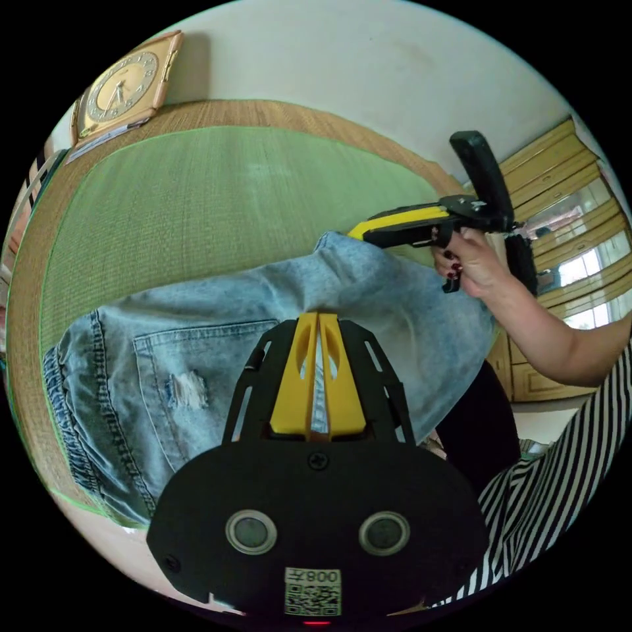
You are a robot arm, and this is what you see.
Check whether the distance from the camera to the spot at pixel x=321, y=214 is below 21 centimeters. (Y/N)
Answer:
N
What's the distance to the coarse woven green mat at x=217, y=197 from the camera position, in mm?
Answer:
257 millimeters
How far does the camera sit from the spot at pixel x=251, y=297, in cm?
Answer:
22.5 centimeters
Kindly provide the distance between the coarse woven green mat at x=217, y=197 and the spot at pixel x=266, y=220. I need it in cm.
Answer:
10.5 centimeters
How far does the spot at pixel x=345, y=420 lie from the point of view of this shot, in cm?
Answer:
6.5 centimeters
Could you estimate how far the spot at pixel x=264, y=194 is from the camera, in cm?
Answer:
29.5 centimeters
